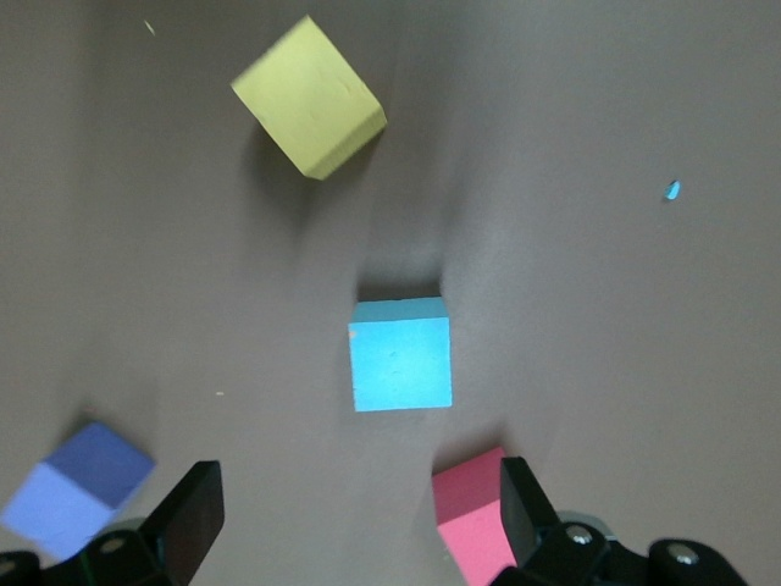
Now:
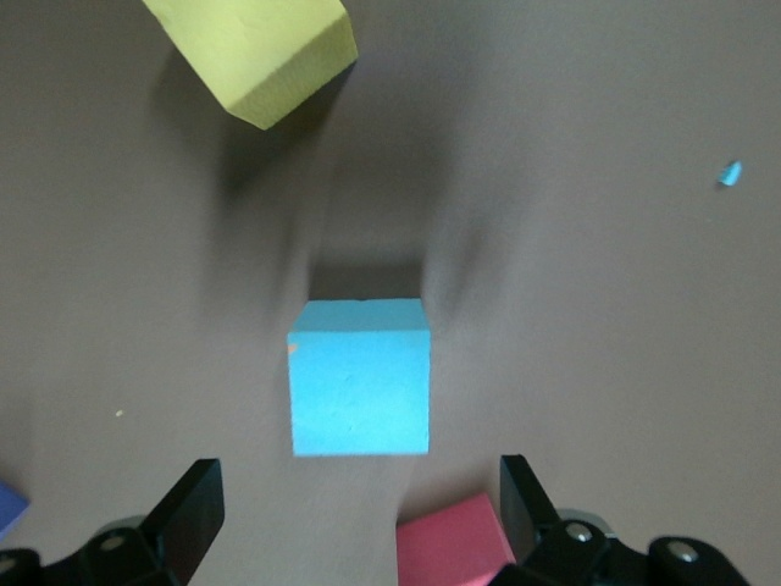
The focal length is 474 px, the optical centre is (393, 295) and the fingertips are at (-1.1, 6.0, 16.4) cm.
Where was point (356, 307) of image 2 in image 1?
[395, 304]
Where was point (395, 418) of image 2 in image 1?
[427, 382]
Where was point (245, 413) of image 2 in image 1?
[316, 385]
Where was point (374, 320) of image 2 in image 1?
[408, 313]
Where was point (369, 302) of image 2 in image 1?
[404, 300]
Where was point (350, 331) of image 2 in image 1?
[393, 320]
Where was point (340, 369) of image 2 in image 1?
[386, 348]
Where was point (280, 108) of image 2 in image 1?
[335, 166]
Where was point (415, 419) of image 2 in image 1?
[441, 382]
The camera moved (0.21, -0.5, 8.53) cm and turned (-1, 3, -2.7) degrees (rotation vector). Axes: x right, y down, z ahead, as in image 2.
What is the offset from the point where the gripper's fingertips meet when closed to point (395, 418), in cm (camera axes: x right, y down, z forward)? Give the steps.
Same point in image 1: (427, 382)
Lens distortion: small
With the camera's turn undone = (427, 382) rotated by (1, -3, 2.7) degrees = (398, 374)
Shift in y = 374 - 418 = -44 px
Pixels from centre = 374 - 295 = 79 px
Depth = (focal length * move down - pixels from centre * move ahead) / shift = (474 * (-0.5) - 79 * 8.53) / (-44) = (-237 - 673.87) / (-44) = -910.87 / (-44) = 20.7 cm
Right of the camera = (x - centre x) * depth / focal length = (395 - 393) * 20.7 / 474 = 0.1 cm
Down from the camera = (y - centre y) * depth / focal length = (418 - 295) * 20.7 / 474 = 5.4 cm
Offset = (right, down, depth) - fingertips = (0.1, 5.4, 20.7) - (-1.1, 6.0, 16.4) = (1.2, -0.6, 4.3) cm
Between the fingers? no
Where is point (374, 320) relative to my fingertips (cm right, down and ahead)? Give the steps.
Same point in image 1: (408, 313)
Lens distortion: small
With the camera's turn undone = (408, 313) rotated by (1, -3, 2.7) degrees = (383, 305)
Shift in y = 305 - 320 = -15 px
Pixels from centre = 305 - 295 = 10 px
Depth = (focal length * move down - pixels from centre * move ahead) / shift = (474 * (-0.5) - 10 * 8.53) / (-15) = (-237 - 85.3) / (-15) = -322.3 / (-15) = 21.5 cm
Right of the camera = (x - centre x) * depth / focal length = (374 - 393) * 21.5 / 474 = -0.9 cm
Down from the camera = (y - centre y) * depth / focal length = (320 - 295) * 21.5 / 474 = 1.1 cm
Offset = (right, down, depth) - fingertips = (-0.9, 1.1, 21.5) - (-1.1, 6.0, 16.4) = (0.2, -4.9, 5.1) cm
Between the fingers? no
